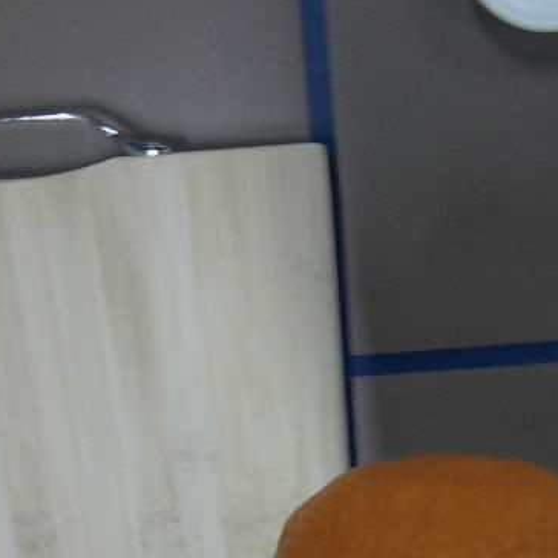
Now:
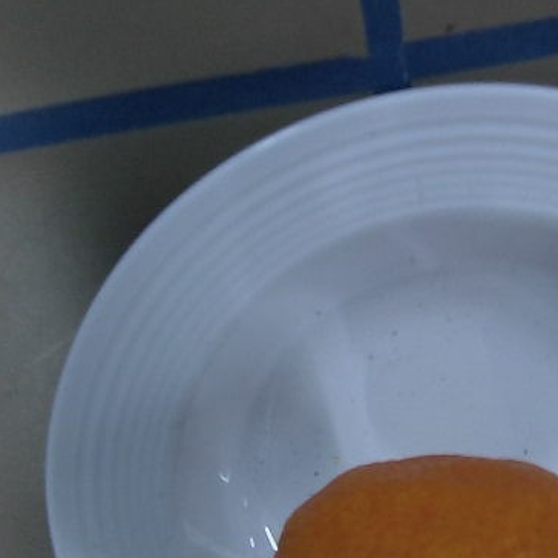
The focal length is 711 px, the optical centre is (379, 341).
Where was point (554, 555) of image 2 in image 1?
moved
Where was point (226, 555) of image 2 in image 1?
out of view
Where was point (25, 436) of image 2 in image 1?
hidden
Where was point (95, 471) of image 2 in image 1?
out of view
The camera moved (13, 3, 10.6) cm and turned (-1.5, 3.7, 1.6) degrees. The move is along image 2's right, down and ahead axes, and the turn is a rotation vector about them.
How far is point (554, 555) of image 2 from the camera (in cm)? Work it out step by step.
Same point in image 1: it moved, so can't triangulate
Depth by eye ~ 12.6 cm
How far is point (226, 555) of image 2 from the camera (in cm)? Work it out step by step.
Same point in image 1: out of view, so can't triangulate
Depth by eye ~ 20.6 cm
